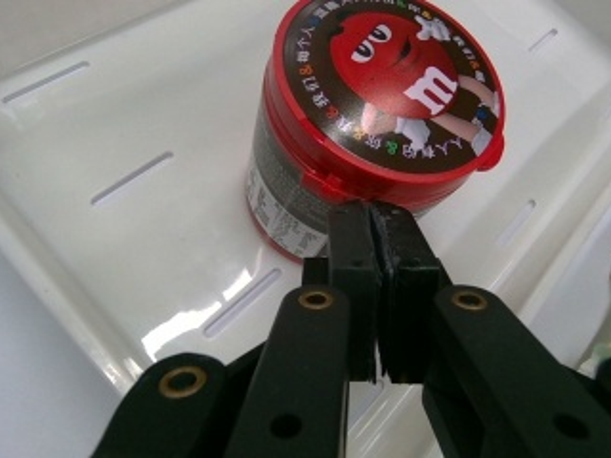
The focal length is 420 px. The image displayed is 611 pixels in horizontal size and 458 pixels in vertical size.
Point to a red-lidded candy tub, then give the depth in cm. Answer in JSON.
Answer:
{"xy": [379, 94], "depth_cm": 9.9}

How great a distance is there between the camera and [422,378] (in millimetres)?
82

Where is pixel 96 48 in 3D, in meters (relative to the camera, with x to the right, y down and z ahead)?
(-0.090, -0.078, 0.182)

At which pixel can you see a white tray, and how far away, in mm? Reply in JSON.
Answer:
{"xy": [42, 123], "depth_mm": 166}

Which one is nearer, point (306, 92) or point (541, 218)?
point (306, 92)

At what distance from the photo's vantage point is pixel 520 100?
0.717 feet

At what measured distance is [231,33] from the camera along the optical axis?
19.8 cm

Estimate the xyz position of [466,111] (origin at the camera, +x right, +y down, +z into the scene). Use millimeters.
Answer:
(44, -32, 110)

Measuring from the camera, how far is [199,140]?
175 mm

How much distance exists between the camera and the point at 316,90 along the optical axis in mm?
95

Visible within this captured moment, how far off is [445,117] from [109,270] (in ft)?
0.404

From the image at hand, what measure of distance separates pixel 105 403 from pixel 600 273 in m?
0.215

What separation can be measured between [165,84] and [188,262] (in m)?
0.081

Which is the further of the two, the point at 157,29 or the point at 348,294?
the point at 157,29

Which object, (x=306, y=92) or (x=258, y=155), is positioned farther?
(x=258, y=155)

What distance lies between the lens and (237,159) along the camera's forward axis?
17.5cm

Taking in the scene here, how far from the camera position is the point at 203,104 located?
182 mm

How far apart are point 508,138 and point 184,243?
16.6cm

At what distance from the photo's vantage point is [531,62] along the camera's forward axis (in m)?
0.232
